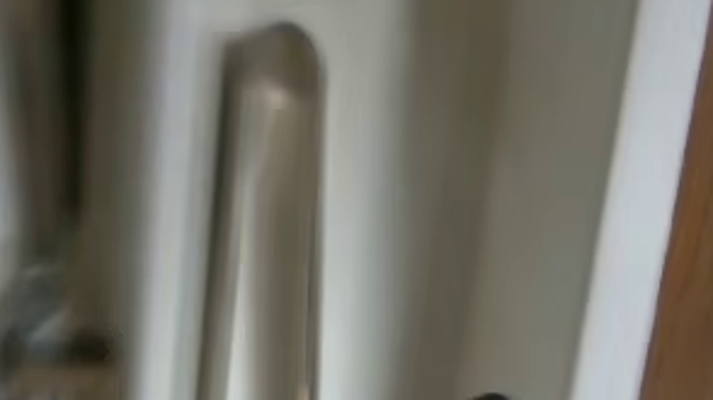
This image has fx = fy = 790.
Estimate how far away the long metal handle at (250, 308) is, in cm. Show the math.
True size ≈ 3.2 cm
Edges: (204, 307), (318, 310)
Size in the image = √((318 - 204)² + (310 - 307)²) = 114 px
Depth = focal length · true size / size in the image = 790 · 3.2 / 114 = 22.2 cm
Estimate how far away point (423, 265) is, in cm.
22.2
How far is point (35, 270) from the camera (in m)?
0.214
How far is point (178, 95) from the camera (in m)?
0.177
